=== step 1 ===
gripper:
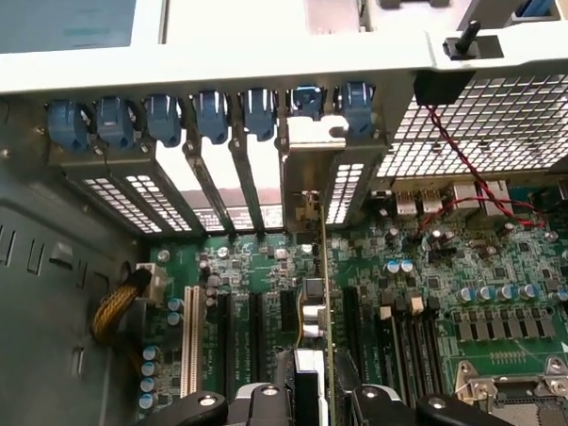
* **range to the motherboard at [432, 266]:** 25.0 centimeters
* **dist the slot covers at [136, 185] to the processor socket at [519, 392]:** 24.9 centimeters
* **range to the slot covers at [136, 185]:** 18.3 centimeters
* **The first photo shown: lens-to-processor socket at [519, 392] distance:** 21.8 centimeters
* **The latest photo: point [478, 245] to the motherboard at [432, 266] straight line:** 3.5 centimeters
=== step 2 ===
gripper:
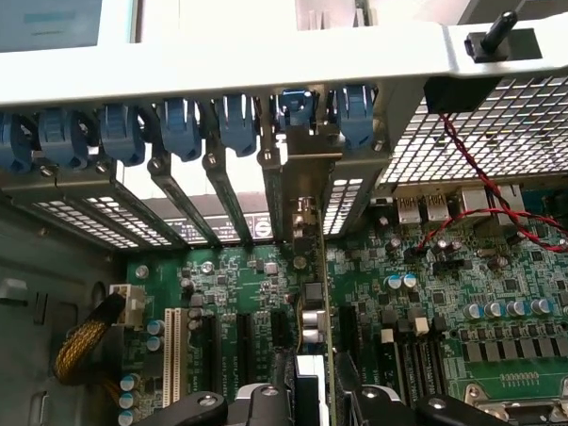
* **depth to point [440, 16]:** 31.0 centimeters
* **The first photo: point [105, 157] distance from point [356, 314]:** 16.8 centimeters
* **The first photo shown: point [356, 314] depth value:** 23.2 centimeters
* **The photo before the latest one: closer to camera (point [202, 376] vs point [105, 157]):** Point [105, 157]
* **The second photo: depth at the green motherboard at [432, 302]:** 22.3 centimeters
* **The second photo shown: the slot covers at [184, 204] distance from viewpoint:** 16.6 centimeters
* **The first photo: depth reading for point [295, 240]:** 25.9 centimeters
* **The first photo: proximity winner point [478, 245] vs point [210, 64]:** Point [210, 64]
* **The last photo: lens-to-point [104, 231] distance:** 18.9 centimeters
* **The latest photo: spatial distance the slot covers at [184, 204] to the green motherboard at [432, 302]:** 15.8 centimeters
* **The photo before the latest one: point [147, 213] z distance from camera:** 21.8 centimeters
